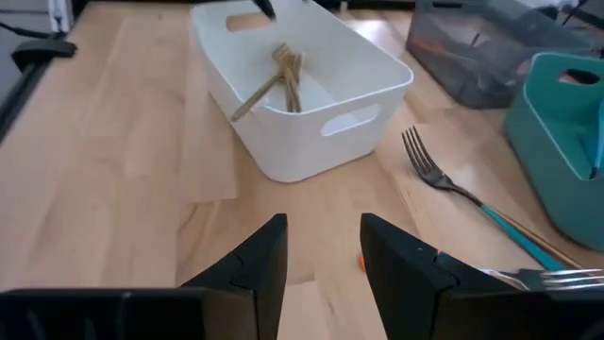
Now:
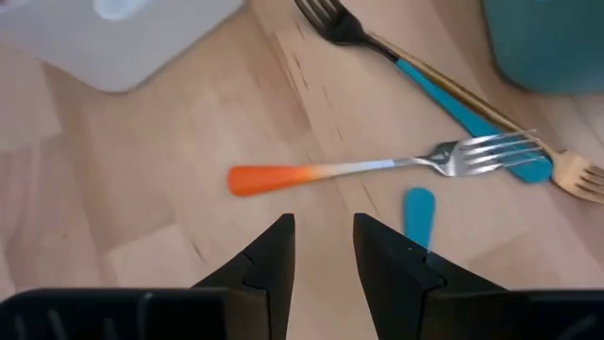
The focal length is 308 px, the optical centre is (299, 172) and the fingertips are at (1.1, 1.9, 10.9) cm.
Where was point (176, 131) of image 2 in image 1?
[320, 217]
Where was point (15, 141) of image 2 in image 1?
[203, 197]
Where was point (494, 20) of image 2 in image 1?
[547, 196]
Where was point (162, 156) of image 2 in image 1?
[309, 230]
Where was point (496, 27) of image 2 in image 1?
[551, 200]
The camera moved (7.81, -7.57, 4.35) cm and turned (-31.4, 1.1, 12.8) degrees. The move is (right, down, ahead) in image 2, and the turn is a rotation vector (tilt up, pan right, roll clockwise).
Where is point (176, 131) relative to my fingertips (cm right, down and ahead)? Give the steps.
In image 1: (320, 217)
Lens distortion: small
Without the rotation = (320, 217) rotated by (31.4, -1.1, -12.8) degrees = (305, 36)
Parallax in x = 305 - 176 = 129 px
Pixels from centre = 305 - 299 = 6 px
Depth = (focal length · move right - pixels from centre · move ahead) / parallax = (308 · 7.81 - 6 · 4.35) / 129 = (2405.48 - 26.1) / 129 = 2379.38 / 129 = 18.4 cm
Right of the camera = (x - centre x) · depth / focal length = (176 - 299) · 18.4 / 308 = -7.3 cm
Down from the camera = (y - centre y) · depth / focal length = (131 - 172) · 18.4 / 308 = -2.4 cm
From the fingertips = (right, down, depth) - fingertips = (-7.3, -2.4, 18.4) - (1.1, 1.9, 10.9) = (-8.4, -4.3, 7.5) cm
Between the fingers? no
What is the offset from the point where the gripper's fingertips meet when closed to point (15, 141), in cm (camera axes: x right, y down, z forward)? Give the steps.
In image 1: (203, 197)
Lens distortion: small
Without the rotation = (203, 197) rotated by (31.4, -1.1, -12.8) degrees = (175, 43)
Parallax in x = 175 - 15 = 160 px
Pixels from centre = 175 - 299 = -124 px
Depth = (focal length · move right - pixels from centre · move ahead) / parallax = (308 · 7.81 - (-124) · 4.35) / 160 = (2405.48 - (-539.4)) / 160 = 2944.88 / 160 = 18.4 cm
Right of the camera ≈ -17.2 cm
Down from the camera ≈ -1.9 cm
From the fingertips = (right, down, depth) - fingertips = (-17.2, -1.9, 18.4) - (1.1, 1.9, 10.9) = (-18.3, -3.8, 7.5) cm
Between the fingers? no
